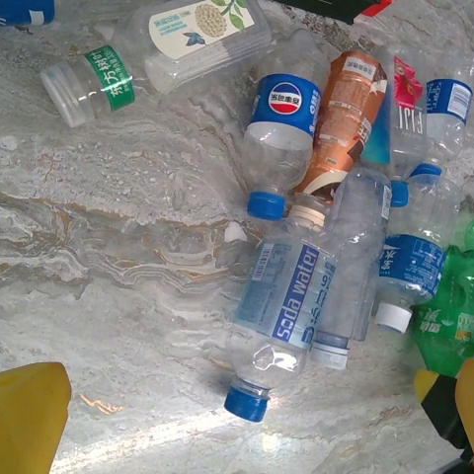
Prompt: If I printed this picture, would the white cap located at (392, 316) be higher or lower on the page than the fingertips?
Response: Higher

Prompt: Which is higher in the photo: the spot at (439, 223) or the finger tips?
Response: The spot at (439, 223)

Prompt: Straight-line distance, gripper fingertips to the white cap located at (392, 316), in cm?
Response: Approx. 31.0 cm

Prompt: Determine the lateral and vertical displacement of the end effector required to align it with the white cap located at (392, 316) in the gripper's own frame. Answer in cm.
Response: 12.7 cm to the right / 15.7 cm down

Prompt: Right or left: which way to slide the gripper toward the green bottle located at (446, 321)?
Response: Right

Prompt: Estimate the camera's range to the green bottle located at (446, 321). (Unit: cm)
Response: Approx. 38.3 cm

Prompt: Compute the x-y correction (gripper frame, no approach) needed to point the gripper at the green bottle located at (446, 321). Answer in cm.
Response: 18.6 cm to the right / 16.9 cm down

